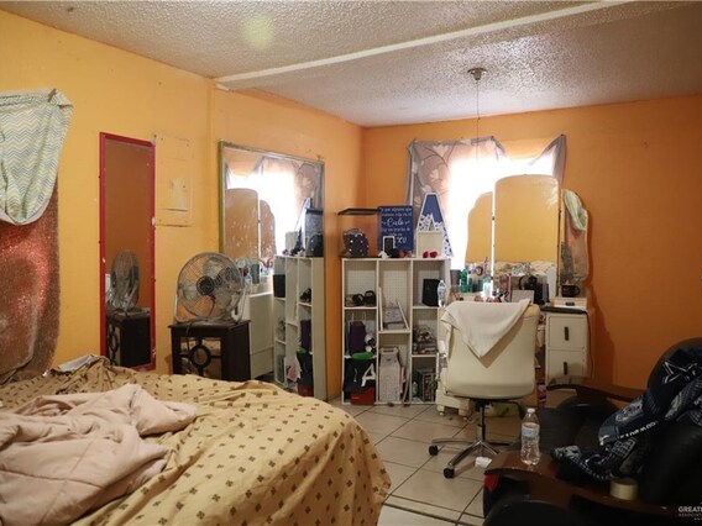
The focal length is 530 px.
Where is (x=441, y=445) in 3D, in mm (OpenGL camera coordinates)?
(595, -1194, -3470)

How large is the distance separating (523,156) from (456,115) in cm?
67

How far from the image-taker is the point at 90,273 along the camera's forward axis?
280 cm

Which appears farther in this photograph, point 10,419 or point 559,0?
point 559,0

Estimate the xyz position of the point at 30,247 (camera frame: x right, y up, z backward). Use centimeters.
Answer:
(-145, 7, -240)

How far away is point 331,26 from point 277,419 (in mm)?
1881

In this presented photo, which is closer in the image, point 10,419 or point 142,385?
point 10,419

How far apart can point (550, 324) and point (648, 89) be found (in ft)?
5.99

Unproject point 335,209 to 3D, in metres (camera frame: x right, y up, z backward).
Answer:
(-0.14, 0.48, -4.74)

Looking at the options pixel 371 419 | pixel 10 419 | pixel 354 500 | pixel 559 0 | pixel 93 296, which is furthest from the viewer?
pixel 371 419

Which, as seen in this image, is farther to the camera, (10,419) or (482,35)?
(482,35)

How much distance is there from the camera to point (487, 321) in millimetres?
3002

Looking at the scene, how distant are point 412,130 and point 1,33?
11.0 ft

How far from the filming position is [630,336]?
13.8ft

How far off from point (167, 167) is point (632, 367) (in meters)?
3.76

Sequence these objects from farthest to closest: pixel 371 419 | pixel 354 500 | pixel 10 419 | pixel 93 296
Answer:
pixel 371 419 → pixel 93 296 → pixel 354 500 → pixel 10 419

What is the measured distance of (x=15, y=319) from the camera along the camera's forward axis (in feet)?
7.71

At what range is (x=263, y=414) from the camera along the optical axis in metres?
2.05

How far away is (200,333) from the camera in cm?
305

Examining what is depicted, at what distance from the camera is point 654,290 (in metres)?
4.13

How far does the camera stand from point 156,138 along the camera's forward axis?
10.3 feet

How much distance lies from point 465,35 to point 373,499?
7.32 ft

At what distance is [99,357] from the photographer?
2582mm
